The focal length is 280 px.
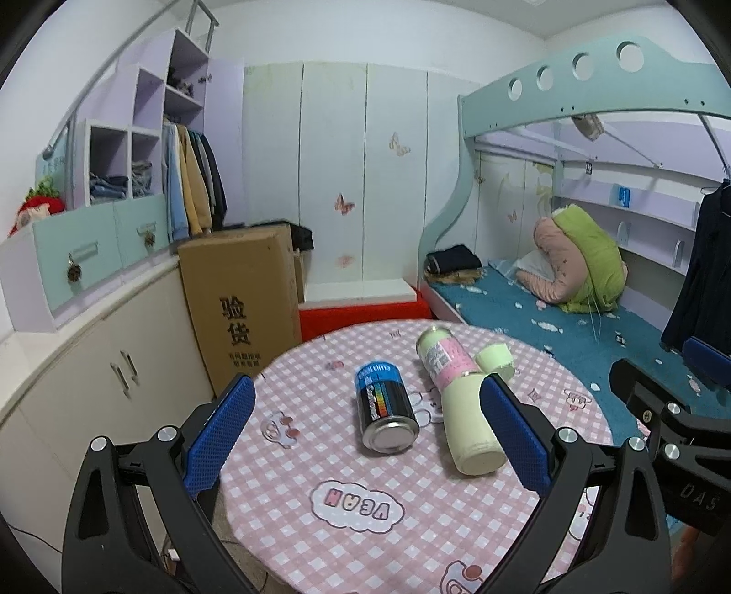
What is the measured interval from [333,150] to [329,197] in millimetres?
298

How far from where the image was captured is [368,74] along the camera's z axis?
137.5cm

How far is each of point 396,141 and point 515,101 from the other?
2.636ft

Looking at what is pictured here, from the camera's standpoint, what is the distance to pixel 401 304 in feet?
5.084

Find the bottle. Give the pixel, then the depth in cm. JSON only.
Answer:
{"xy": [462, 407], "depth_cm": 29.1}

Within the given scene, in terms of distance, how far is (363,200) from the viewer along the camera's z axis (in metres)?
1.696

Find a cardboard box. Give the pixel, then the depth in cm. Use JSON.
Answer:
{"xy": [240, 302], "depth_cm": 106.4}

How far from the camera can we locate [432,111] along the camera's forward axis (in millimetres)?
1517

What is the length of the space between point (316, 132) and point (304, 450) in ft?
5.556

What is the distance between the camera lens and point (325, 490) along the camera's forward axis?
0.831ft

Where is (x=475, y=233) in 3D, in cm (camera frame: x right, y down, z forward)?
(78.5, -45.5, 186.9)

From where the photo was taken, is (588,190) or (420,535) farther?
(588,190)

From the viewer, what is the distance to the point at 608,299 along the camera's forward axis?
114.5 centimetres

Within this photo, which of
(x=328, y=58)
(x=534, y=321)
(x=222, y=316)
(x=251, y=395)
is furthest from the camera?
(x=328, y=58)

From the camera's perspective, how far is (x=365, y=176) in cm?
164.1

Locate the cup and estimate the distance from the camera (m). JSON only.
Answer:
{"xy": [496, 359], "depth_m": 0.392}

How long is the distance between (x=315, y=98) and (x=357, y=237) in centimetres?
95.2

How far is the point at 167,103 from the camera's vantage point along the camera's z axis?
93.1 centimetres

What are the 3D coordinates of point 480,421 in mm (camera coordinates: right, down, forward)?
(123, 132, 263)

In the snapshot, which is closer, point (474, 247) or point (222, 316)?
point (222, 316)
